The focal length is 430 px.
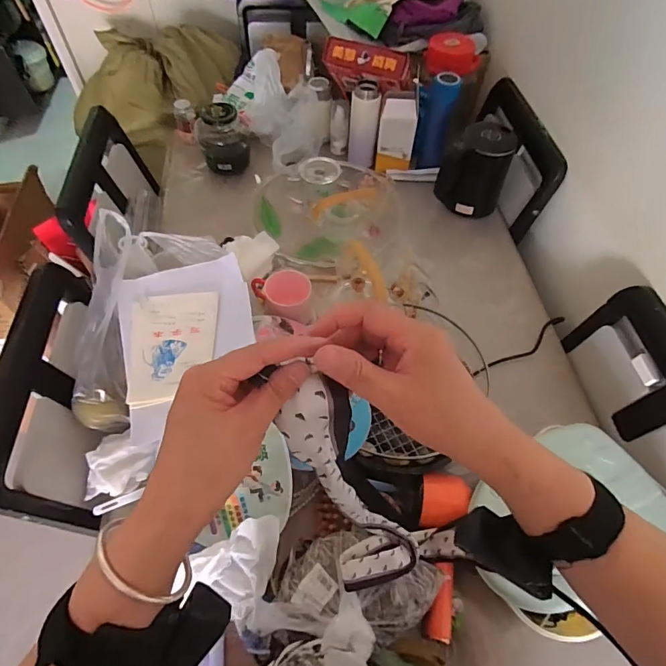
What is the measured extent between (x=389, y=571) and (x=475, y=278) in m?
0.556

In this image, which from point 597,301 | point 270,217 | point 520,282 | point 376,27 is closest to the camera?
point 597,301

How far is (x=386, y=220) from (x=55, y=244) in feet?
2.745

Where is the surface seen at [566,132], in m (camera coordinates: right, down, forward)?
(0.471, -0.404, 0.872)

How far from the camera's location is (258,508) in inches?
22.59

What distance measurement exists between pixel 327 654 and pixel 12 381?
0.516m

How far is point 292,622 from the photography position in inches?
19.25

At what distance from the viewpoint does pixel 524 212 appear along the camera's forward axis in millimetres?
972

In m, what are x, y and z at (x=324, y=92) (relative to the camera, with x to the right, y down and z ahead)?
(-0.022, -0.618, 1.113)

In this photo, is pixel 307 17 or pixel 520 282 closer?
pixel 520 282

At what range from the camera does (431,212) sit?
1015 mm

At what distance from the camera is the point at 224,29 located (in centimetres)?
142.5

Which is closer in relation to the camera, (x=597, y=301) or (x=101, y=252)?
(x=101, y=252)

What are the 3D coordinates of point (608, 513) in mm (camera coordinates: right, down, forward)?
(175, 115, 275)

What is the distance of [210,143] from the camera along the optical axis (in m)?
1.042

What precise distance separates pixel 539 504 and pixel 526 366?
574 millimetres

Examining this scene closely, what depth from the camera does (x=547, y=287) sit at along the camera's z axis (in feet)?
3.088

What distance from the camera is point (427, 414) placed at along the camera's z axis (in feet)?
0.867

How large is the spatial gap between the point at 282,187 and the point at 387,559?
794mm

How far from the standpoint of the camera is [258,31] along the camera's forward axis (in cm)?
144.8

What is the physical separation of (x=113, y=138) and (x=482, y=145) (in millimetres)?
836

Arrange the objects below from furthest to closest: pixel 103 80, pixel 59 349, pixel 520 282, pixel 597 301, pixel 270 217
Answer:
pixel 103 80 > pixel 270 217 > pixel 520 282 > pixel 597 301 > pixel 59 349

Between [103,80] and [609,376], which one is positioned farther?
[103,80]
